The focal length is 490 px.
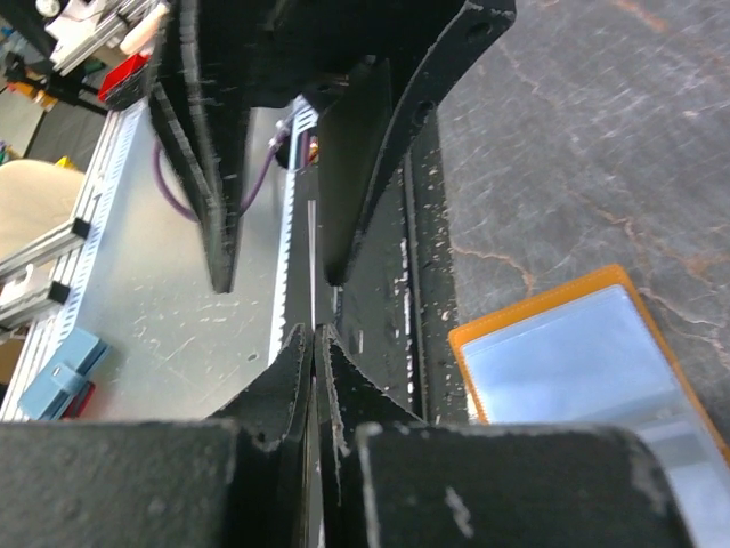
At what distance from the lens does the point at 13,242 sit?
1.17 m

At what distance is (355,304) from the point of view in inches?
15.26

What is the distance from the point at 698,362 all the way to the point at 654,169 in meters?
0.12

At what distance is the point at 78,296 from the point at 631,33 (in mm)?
665

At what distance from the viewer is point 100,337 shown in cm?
55.4

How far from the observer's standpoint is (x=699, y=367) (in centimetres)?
26.1

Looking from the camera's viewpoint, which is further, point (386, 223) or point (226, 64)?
point (386, 223)

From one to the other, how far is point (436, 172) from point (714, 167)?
180mm

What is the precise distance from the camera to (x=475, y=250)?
35.7 cm

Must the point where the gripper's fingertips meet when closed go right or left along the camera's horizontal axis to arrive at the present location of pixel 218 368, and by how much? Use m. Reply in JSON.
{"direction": "left", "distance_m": 0.116}

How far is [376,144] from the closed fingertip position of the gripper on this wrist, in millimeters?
74

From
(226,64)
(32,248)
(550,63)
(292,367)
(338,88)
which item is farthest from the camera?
(32,248)

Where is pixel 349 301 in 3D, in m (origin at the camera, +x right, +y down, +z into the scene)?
(-0.013, 0.022, 0.392)

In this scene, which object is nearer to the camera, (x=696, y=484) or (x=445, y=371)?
(x=696, y=484)

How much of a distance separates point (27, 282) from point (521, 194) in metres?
0.70

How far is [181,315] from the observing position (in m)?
0.49

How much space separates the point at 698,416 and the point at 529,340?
8.2 centimetres

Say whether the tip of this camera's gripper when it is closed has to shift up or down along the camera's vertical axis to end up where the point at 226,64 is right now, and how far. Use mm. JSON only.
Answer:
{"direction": "up", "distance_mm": 76}

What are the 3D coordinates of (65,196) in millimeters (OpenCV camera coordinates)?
(-825, -213, 1282)

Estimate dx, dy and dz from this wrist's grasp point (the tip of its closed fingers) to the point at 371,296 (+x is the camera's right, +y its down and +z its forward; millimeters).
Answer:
(19, 0, 235)

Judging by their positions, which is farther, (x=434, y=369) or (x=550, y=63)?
(x=550, y=63)

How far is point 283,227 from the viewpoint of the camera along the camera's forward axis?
0.47 m

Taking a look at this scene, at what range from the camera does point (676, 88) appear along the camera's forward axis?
0.34m

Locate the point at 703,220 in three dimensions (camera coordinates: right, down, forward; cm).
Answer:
(18.8, -3.0, 29.2)

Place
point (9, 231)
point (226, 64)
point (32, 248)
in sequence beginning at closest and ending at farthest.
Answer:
point (226, 64)
point (32, 248)
point (9, 231)

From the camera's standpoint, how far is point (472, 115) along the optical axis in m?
0.41

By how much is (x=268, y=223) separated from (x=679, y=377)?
0.35m
